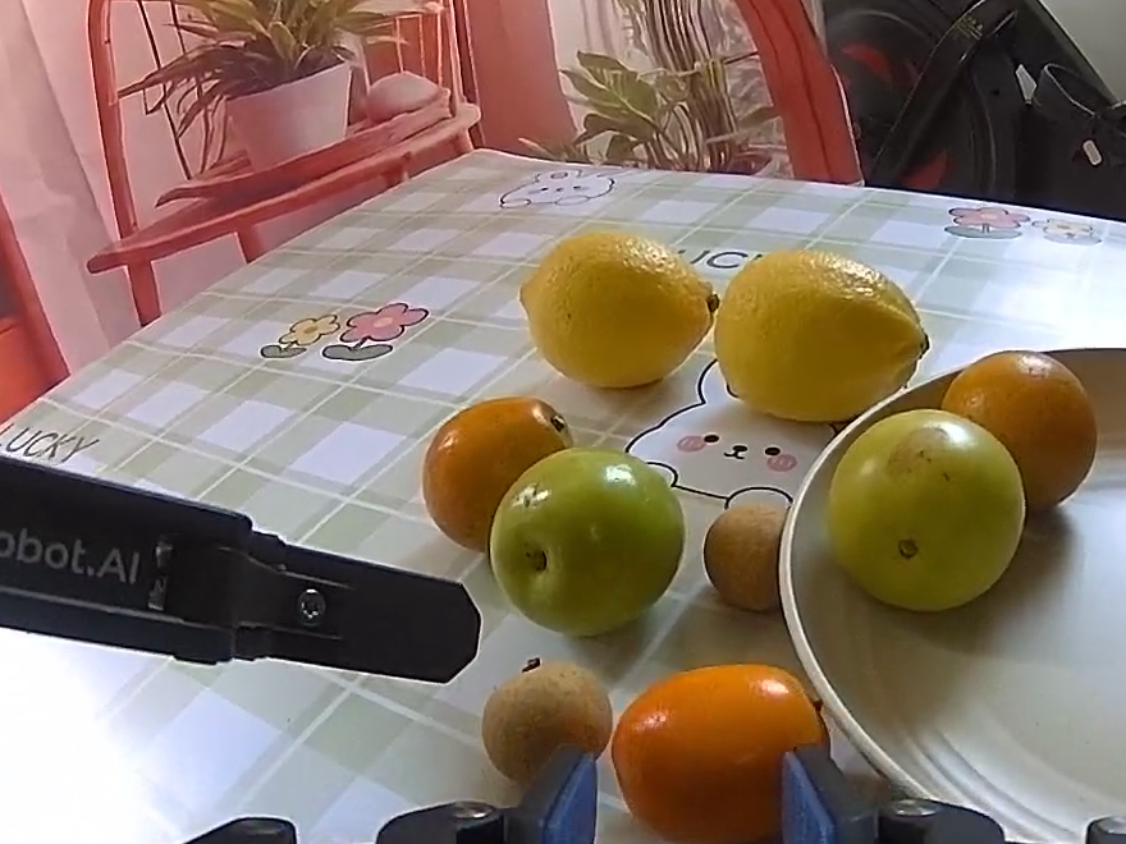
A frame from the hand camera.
<question>What's the grasp width for the green apple at column 590, row 539? A rough figure will do. Reply in plain English.</question>
<answer>Around 4cm across.</answer>
<question>Camera distance of the exercise bike? A rough figure will do. Reply in plain English.</question>
<answer>It's 106cm away.</answer>
<question>So how far away from us is the small orange at column 703, row 741 in this picture? A rough figure will do. Reply in plain English.</question>
<answer>Close to 15cm.</answer>
